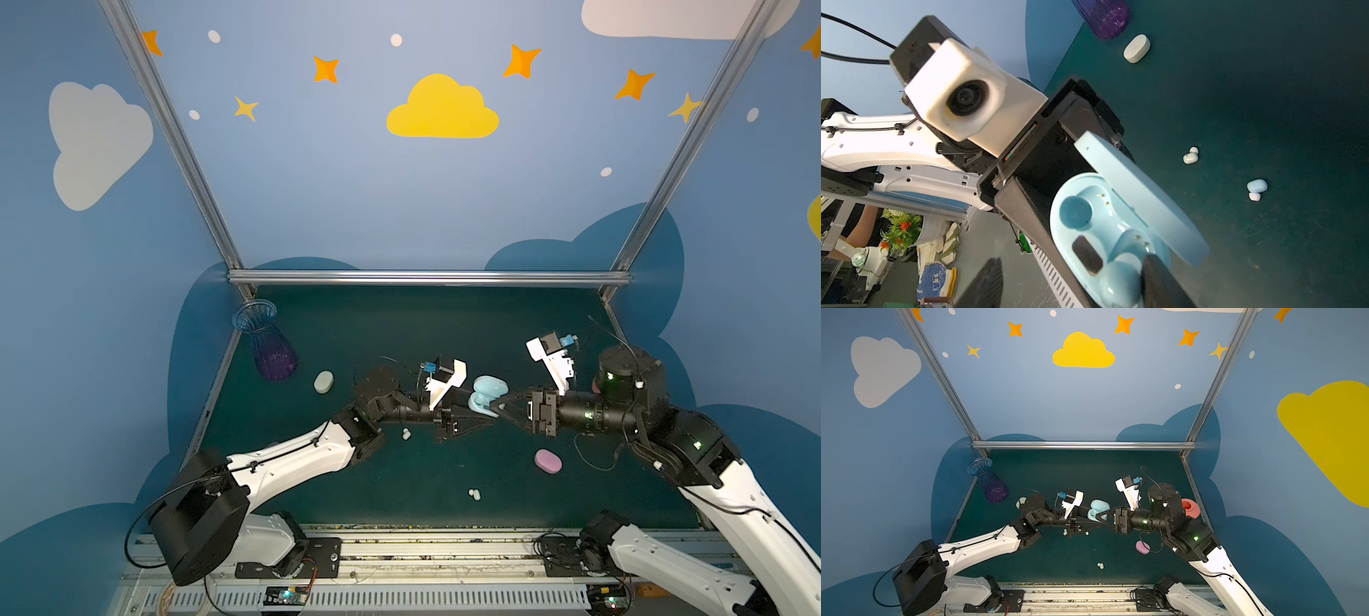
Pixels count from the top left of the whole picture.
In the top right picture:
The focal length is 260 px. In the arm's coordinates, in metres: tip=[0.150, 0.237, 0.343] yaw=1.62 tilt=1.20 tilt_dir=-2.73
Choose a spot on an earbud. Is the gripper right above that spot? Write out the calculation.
Earbud: at (1121, 289)
Spot straight below the gripper: (1093, 278)
Gap right in the image ≈ 0.012 m
Gap up in the image ≈ -0.005 m
Image right, in the arm's axes = (cos(yaw), sin(yaw)) = (cos(1.62), sin(1.62)) = (-0.049, 0.999)
Image up, in the arm's axes = (-sin(yaw), cos(yaw)) = (-0.999, -0.049)
Move = gap right × image right + gap up × image up = 0.012 × (-0.049, 0.999) + (-0.005) × (-0.999, -0.049) = (0.004, 0.012) m
New position = tip + move = (0.150, 0.237) + (0.004, 0.012) = (0.154, 0.249) m
Distance to move = √(0.004² + 0.012²) = 0.013 m
Lined up (within 0.02 m)? 0.013 < 0.02, so yes
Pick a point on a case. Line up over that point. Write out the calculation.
Case: at (1075, 214)
Spot straight below the gripper: (1093, 278)
Gap right in the image ≈ -0.006 m
Gap up in the image ≈ 0.023 m
Image right, in the arm's axes = (cos(yaw), sin(yaw)) = (cos(1.62), sin(1.62)) = (-0.049, 0.999)
Image up, in the arm's axes = (-sin(yaw), cos(yaw)) = (-0.999, -0.049)
Move = gap right × image right + gap up × image up = -0.006 × (-0.049, 0.999) + 0.023 × (-0.999, -0.049) = (-0.023, -0.007) m
New position = tip + move = (0.150, 0.237) + (-0.023, -0.007) = (0.127, 0.230) m
Distance to move = √((-0.023)² + (-0.007)²) = 0.024 m
Lined up before moving (within 0.02 m)? 0.024 ≥ 0.02, so no
